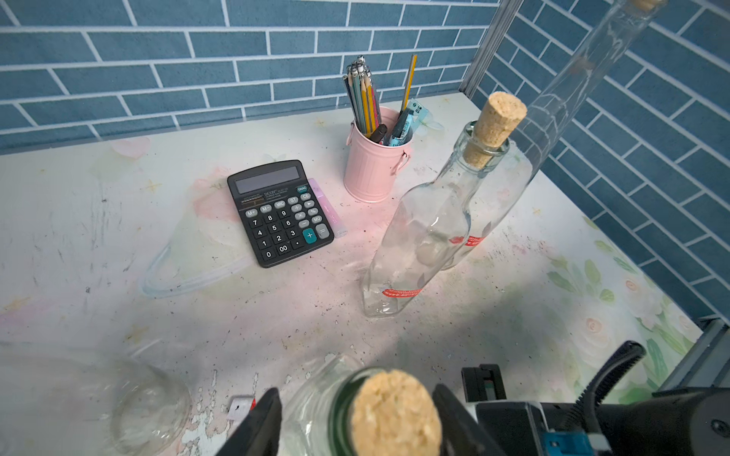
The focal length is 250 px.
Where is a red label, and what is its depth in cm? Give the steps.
Position in the image: (394, 293)
Opposite edges: (382, 293), (418, 293)
Apparent size = 418 - 382 = 36 px
Physical size ≈ 4.2 cm
Depth = focal length · physical size / apparent size = 250 · 4.2 / 36 = 29.2 cm
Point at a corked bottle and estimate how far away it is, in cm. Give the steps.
Position in the image: (429, 225)
Opposite edges: (409, 190), (470, 220)
Apparent size = √((470 - 409)² + (220 - 190)²) = 68 px
Physical size ≈ 5.3 cm
Depth = focal length · physical size / apparent size = 250 · 5.3 / 68 = 19.5 cm
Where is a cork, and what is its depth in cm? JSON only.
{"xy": [505, 111], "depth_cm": 13.8}
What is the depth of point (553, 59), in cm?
56.5
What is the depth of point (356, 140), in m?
0.384
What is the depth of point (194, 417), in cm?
27.1
